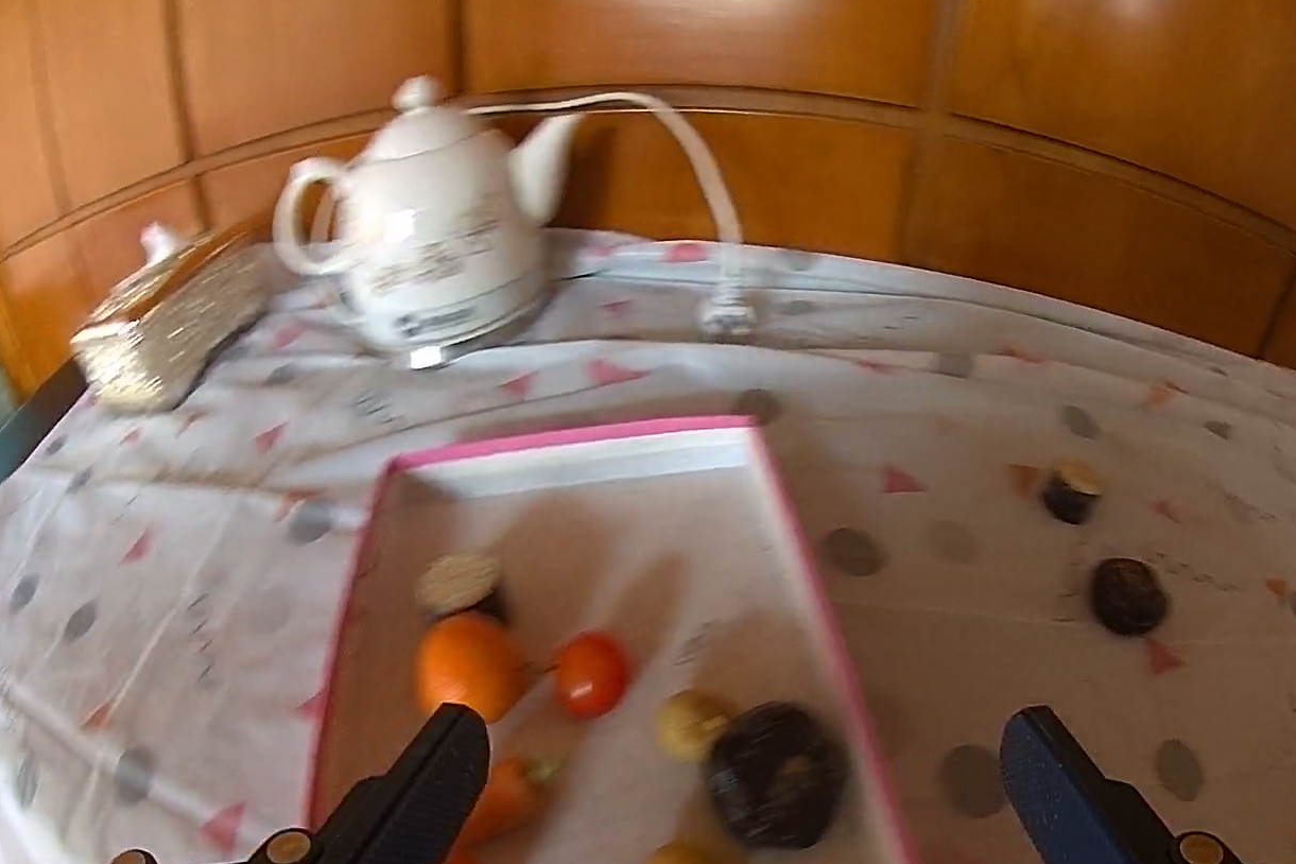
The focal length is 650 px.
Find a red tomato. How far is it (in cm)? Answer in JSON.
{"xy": [591, 671], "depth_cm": 22.0}
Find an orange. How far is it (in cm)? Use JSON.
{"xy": [468, 656], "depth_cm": 20.6}
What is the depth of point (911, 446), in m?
0.368
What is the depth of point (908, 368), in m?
0.399
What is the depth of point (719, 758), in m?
0.191
